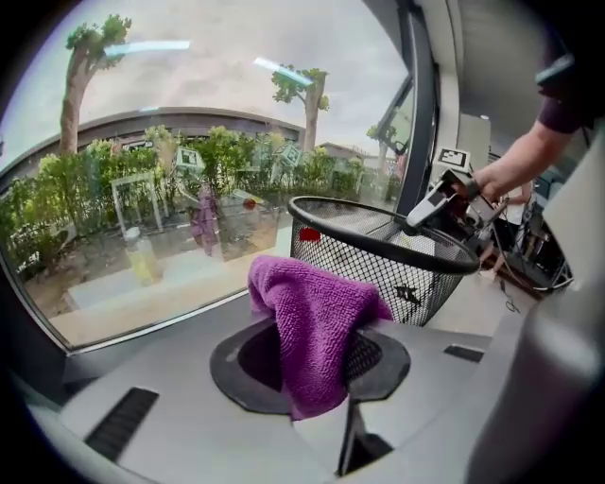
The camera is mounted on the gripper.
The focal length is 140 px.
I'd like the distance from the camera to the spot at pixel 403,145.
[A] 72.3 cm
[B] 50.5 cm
[A]
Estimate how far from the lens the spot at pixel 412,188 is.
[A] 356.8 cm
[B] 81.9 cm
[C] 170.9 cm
[B]
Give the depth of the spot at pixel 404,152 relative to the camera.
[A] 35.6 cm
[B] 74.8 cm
[B]
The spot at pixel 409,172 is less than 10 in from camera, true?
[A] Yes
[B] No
[B]
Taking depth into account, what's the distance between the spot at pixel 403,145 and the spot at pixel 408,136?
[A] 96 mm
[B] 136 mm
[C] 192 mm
[A]
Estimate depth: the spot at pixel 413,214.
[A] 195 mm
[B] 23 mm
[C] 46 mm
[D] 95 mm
[A]
